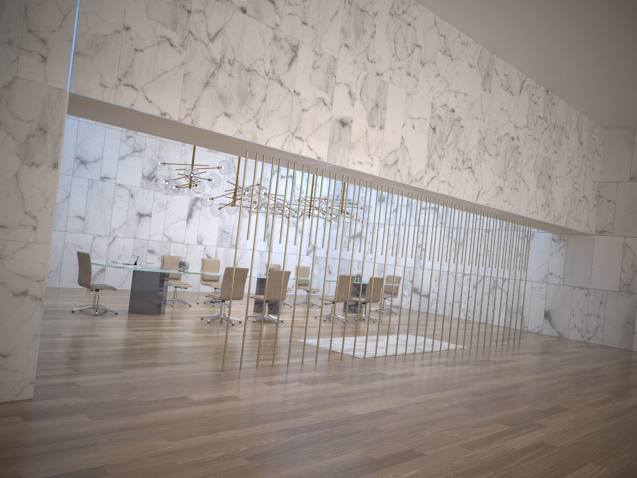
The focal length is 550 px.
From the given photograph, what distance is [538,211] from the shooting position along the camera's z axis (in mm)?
10707

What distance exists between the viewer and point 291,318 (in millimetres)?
11315

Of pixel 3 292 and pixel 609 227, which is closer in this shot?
pixel 3 292

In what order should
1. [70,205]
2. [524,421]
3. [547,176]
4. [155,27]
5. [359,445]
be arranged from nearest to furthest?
[359,445]
[155,27]
[524,421]
[547,176]
[70,205]

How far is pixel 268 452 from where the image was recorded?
3822 millimetres

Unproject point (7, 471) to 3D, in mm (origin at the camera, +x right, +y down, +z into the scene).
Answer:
(-1758, 1312, 3114)

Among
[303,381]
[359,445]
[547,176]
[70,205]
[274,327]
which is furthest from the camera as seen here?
[70,205]

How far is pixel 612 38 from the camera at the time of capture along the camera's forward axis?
812 cm

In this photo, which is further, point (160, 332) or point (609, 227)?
point (609, 227)

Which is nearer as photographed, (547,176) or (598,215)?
(547,176)

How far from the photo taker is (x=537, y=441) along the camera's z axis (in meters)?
4.75

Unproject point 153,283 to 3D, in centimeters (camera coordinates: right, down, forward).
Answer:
(-289, 78, 970)

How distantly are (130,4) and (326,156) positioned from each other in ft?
8.89

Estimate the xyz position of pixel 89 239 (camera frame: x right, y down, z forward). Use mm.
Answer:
(-5255, 21, 12647)

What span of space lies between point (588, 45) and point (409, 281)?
30.2 ft

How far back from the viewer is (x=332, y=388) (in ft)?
19.1

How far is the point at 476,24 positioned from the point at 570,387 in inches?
208

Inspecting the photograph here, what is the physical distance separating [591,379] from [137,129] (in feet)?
23.1

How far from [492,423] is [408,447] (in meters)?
1.32

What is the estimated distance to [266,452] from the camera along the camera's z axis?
3817 mm

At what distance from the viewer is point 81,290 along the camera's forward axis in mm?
12098

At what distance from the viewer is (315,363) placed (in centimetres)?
701

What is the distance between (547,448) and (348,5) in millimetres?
5262
